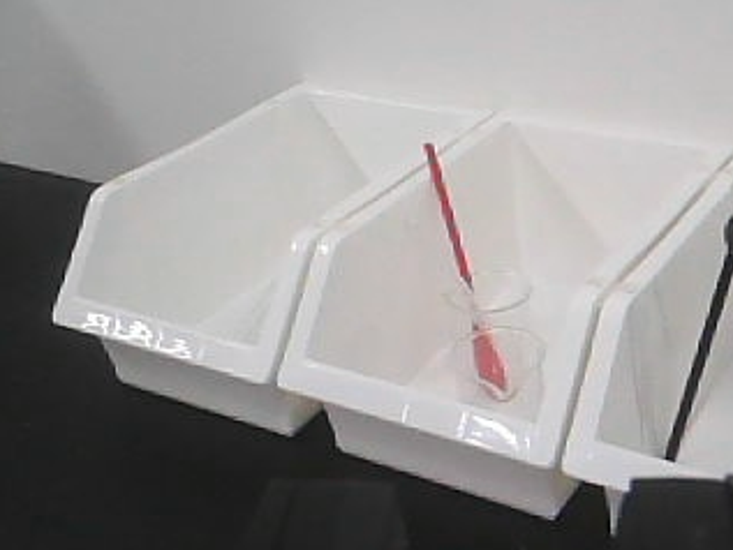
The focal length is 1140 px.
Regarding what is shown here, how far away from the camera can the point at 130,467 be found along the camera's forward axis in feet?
2.078

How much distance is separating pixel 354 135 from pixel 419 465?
0.915 ft

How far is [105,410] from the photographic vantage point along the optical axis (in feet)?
2.254

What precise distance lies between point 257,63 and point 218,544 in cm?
36.4

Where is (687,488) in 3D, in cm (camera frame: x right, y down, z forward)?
(3.2, 2.1, 11.1)

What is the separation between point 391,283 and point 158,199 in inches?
6.36

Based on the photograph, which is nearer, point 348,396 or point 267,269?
point 348,396

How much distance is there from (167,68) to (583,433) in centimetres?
49.5

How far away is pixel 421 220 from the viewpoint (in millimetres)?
628

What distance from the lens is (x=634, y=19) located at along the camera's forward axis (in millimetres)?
623

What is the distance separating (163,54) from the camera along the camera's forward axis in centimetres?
85.9

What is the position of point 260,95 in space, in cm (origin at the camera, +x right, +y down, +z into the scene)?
(-7.4, -12.6, 82.0)

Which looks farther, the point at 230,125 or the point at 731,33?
the point at 230,125

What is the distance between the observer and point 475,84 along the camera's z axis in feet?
2.318

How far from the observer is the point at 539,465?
1.622 ft

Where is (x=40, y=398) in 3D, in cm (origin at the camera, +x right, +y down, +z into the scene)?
(-18.8, 7.2, 70.5)

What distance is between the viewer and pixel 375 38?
736mm

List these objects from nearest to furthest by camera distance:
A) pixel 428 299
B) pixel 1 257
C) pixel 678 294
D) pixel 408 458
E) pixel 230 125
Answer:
pixel 678 294 < pixel 408 458 < pixel 428 299 < pixel 230 125 < pixel 1 257

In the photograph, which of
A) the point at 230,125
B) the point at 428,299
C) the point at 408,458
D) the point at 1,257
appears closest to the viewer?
the point at 408,458

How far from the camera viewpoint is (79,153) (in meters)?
0.969

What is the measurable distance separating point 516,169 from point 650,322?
210mm

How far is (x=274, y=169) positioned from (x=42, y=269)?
210 millimetres

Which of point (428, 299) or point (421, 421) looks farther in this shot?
point (428, 299)
